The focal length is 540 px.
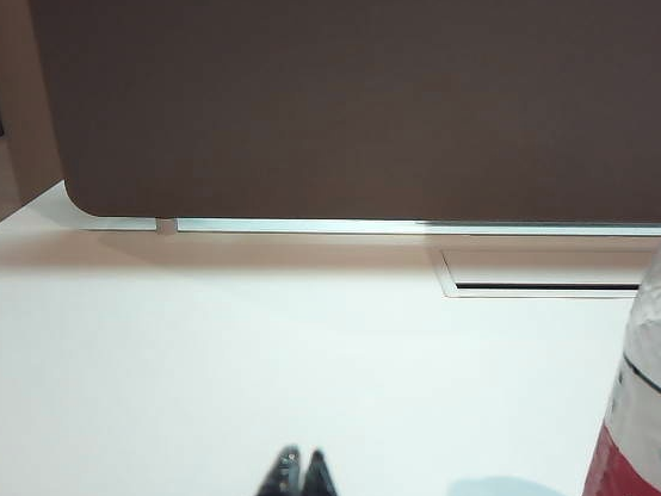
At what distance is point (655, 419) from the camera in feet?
0.61

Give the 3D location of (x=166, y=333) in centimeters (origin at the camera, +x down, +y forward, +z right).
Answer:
(7.0, 44.8, -13.3)

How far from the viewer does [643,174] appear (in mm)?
595

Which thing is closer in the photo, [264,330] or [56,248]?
[264,330]

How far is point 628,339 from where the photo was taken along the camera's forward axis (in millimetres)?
200

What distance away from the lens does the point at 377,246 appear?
609mm

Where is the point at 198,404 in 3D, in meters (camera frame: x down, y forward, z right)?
(0.106, 0.368, -0.088)

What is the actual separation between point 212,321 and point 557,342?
0.941 feet

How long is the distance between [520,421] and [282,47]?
0.40 m

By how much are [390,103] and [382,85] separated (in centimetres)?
2.0

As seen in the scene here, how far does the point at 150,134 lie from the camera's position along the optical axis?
578mm

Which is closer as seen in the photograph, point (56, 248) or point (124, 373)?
point (124, 373)

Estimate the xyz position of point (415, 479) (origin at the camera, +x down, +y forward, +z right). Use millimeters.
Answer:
(133, 307, 49)

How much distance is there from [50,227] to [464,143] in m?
0.49

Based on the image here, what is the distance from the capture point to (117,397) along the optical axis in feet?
1.23

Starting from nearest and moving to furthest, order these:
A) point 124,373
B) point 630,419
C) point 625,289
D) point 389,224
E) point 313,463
point 630,419 → point 313,463 → point 124,373 → point 625,289 → point 389,224

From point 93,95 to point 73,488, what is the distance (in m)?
0.39

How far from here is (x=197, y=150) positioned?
23.04 inches

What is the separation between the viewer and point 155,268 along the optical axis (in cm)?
55.5

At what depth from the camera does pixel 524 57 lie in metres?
0.53

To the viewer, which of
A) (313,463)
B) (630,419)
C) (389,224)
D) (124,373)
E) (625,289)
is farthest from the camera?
(389,224)

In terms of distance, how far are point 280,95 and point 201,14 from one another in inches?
4.01

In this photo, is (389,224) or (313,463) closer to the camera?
(313,463)
